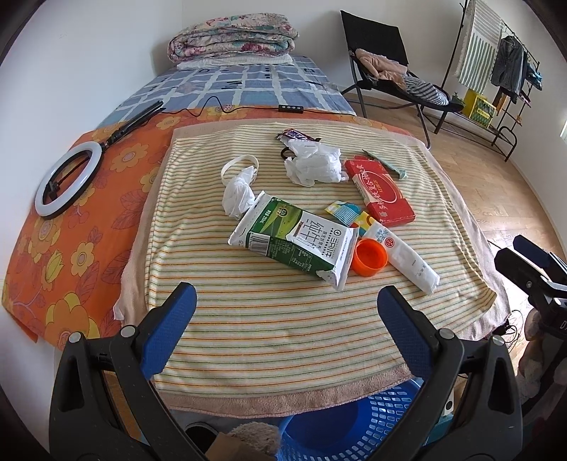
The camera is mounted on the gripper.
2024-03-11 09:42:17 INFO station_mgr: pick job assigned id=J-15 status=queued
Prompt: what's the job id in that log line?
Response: the job id is J-15.

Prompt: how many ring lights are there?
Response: just one

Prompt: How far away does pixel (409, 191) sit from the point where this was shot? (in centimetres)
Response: 36.8 cm.

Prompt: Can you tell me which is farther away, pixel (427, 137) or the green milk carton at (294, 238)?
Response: Pixel (427, 137).

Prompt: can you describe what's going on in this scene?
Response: a bedroom is seen from above a surface covered with a striped cloth, with a few small items like a carton, a red package and a tube laid out on it. black gripper fingers with blue pads reach in from the bottom. behind that there's a bed with folded bedding, a black chair and a clothes rack.

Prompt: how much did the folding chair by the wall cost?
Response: can't tell from a photo

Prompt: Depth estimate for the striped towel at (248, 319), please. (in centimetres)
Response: 21.8 cm.

